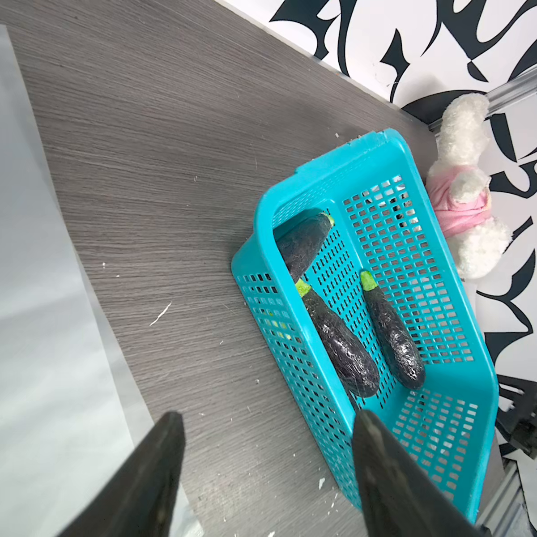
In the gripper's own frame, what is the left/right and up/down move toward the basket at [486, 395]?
right 0.278 m and down 0.224 m
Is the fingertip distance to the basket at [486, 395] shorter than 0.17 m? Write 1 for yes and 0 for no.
0
